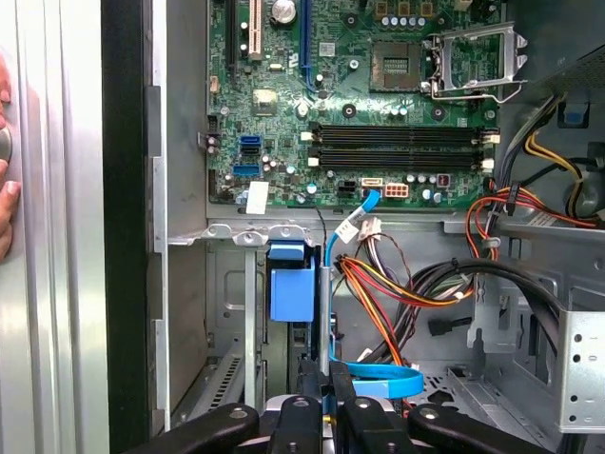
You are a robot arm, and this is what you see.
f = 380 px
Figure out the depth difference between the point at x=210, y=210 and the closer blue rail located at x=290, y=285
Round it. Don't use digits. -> fifteen centimetres
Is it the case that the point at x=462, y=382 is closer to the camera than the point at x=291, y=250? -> no
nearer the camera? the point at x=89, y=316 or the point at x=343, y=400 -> the point at x=343, y=400
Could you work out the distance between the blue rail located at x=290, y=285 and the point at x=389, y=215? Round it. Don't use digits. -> seventeen centimetres
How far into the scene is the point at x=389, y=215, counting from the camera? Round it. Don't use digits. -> thirty-three centimetres
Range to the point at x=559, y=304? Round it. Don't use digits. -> twenty-two centimetres
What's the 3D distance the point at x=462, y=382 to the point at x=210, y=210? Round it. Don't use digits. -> twenty-seven centimetres
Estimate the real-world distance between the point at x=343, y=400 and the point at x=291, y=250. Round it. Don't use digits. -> eight centimetres
